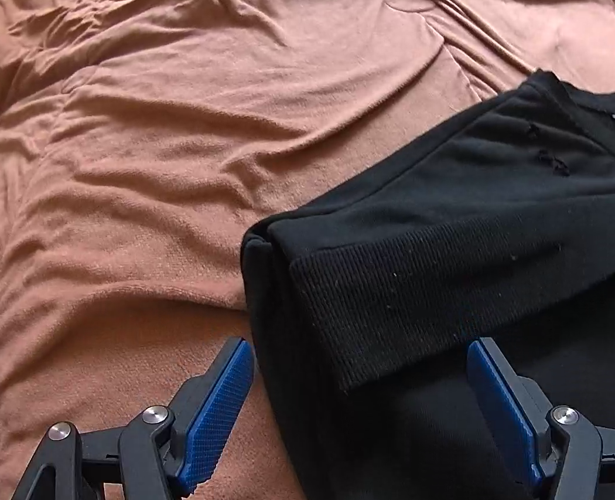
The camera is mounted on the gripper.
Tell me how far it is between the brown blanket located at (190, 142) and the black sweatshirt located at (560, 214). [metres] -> It comes to 0.234 m.
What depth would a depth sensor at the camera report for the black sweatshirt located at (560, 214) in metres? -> I'd estimate 0.138 m.
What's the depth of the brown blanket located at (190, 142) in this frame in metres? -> Somewhere near 0.240 m.
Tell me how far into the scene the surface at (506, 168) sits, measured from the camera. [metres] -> Depth: 0.186 m.
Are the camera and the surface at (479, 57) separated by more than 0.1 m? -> Yes.
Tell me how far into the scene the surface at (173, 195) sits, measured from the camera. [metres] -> Close to 0.220 m.
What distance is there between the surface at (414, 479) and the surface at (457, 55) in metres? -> It comes to 0.307 m.
